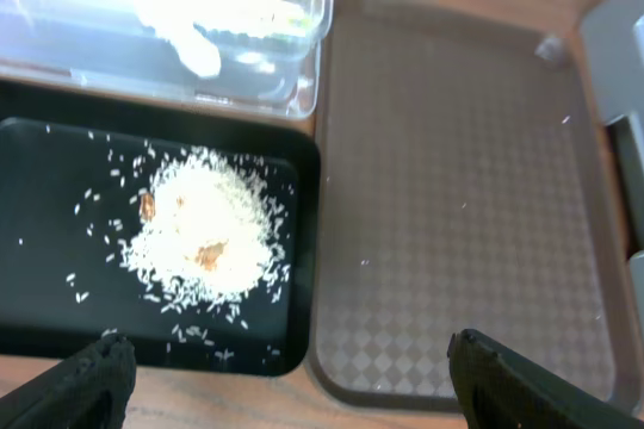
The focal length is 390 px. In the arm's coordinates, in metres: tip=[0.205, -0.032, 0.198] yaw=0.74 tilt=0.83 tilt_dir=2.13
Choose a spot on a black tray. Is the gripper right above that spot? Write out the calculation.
Black tray: at (25, 138)
Spot straight below the gripper: (231, 356)
Error right in the image ~ -0.174 m
Error up in the image ~ 0.162 m
Image right, in the arm's axes = (cos(yaw), sin(yaw)) = (cos(0.74), sin(0.74)) = (0.738, 0.674)
Image up, in the arm's axes = (-sin(yaw), cos(yaw)) = (-0.674, 0.738)
Move = error right * image right + error up * image up = -0.174 * (0.738, 0.674) + 0.162 * (-0.674, 0.738) = (-0.238, 0.002) m
Target = tip + move = (0.205, -0.032) + (-0.238, 0.002) = (-0.033, -0.030) m
Distance to move = sqrt((-0.238)**2 + 0.002**2) = 0.238 m
Lined up (within 0.02 m)? 0.238 >= 0.02, so no
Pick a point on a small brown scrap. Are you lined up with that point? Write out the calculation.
Small brown scrap: at (147, 200)
Spot straight below the gripper: (231, 356)
Error right in the image ~ -0.074 m
Error up in the image ~ 0.116 m
Image right, in the arm's axes = (cos(yaw), sin(yaw)) = (cos(0.74), sin(0.74)) = (0.738, 0.674)
Image up, in the arm's axes = (-sin(yaw), cos(yaw)) = (-0.674, 0.738)
Move = error right * image right + error up * image up = -0.074 * (0.738, 0.674) + 0.116 * (-0.674, 0.738) = (-0.133, 0.036) m
Target = tip + move = (0.205, -0.032) + (-0.133, 0.036) = (0.072, 0.004) m
Distance to move = sqrt((-0.133)**2 + 0.036**2) = 0.138 m
Lined up (within 0.02 m)? 0.138 >= 0.02, so no
